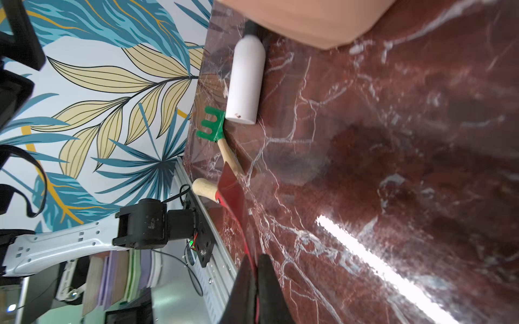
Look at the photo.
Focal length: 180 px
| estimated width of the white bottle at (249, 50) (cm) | 4.6 |
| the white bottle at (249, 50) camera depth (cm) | 25.7 |
